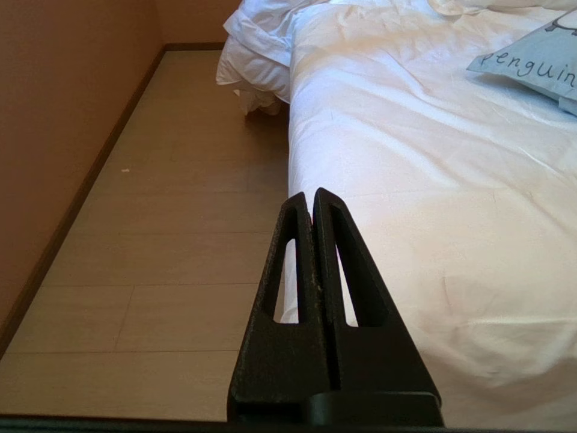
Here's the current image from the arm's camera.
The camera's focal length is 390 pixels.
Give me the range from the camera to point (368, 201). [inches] Approx. 17.0in
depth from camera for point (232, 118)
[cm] Approx. 171.5cm
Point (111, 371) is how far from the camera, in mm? Approx. 873mm
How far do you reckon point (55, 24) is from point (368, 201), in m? Approx. 1.252m
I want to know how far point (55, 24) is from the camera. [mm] Approx. 1178mm
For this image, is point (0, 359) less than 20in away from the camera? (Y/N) N
